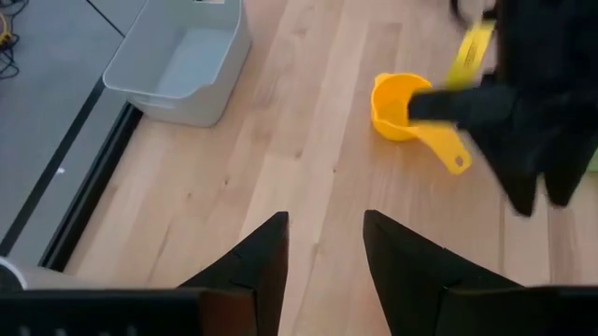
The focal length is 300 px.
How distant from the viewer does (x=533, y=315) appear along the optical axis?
0.124 ft

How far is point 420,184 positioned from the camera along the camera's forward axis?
35.6cm

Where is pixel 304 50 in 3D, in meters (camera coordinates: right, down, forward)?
(0.004, -0.183, 0.460)

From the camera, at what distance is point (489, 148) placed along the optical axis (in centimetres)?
21.3

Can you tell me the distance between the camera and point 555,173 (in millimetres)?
219

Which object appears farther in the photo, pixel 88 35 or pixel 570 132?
pixel 88 35

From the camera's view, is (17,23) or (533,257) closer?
(533,257)

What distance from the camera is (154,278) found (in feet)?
1.17

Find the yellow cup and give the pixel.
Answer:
(402, 106)

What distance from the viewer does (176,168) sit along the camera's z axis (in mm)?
411

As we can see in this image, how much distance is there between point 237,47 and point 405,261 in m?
0.42

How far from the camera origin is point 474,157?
0.36 metres

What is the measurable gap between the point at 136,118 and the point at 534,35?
1.532ft

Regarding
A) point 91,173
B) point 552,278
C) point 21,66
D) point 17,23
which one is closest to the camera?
point 552,278

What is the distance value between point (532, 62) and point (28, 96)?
2.35 meters

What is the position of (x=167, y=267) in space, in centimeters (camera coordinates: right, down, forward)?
(-16.0, 11.5, 35.9)

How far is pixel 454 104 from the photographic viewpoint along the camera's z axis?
16.3cm

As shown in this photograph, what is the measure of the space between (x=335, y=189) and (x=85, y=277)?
32.6 cm
